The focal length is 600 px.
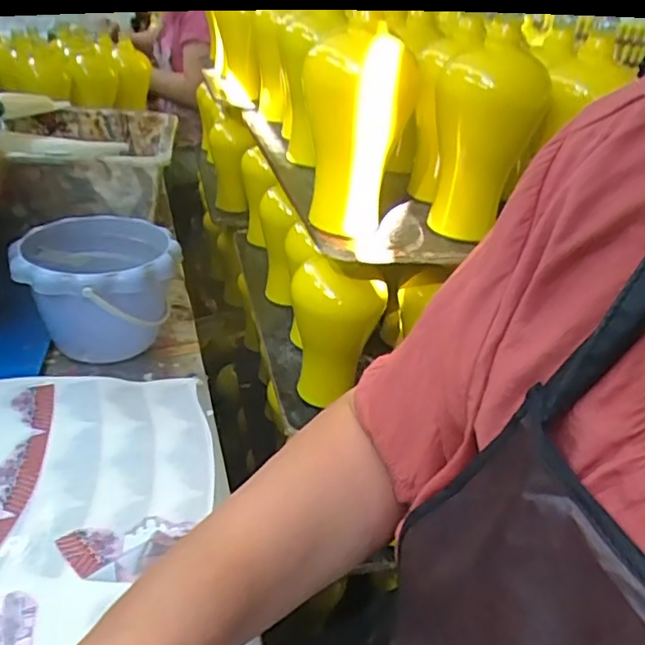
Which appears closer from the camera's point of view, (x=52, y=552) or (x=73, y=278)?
(x=52, y=552)

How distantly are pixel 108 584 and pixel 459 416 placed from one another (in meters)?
0.271

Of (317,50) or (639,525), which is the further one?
(317,50)

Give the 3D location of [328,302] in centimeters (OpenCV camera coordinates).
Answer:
(0.6, -2.1, 62.9)

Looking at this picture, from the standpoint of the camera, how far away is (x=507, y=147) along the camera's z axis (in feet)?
1.821

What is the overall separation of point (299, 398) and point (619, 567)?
0.551 m

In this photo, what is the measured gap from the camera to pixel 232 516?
0.310 metres

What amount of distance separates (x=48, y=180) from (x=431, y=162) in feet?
1.621

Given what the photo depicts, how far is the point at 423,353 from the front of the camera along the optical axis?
31.9 cm

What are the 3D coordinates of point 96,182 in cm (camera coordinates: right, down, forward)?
(-30.6, -19.0, 80.9)

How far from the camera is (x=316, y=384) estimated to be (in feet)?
2.132

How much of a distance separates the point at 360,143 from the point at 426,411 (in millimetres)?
283

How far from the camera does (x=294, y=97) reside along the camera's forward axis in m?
0.763

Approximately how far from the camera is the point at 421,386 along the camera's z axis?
1.046 feet

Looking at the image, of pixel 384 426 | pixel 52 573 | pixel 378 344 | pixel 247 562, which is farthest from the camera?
pixel 378 344

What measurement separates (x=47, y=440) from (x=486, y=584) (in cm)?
40.9

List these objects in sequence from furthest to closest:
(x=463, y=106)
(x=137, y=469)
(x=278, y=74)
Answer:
(x=278, y=74) > (x=463, y=106) > (x=137, y=469)

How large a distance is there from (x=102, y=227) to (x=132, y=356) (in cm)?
15.1

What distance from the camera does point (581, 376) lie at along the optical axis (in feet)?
0.708

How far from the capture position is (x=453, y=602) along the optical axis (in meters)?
0.231

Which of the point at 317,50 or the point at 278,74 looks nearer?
the point at 317,50

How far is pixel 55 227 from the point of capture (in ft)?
2.085

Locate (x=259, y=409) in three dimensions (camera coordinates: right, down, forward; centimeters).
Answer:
(-12.6, 17.3, 119.0)
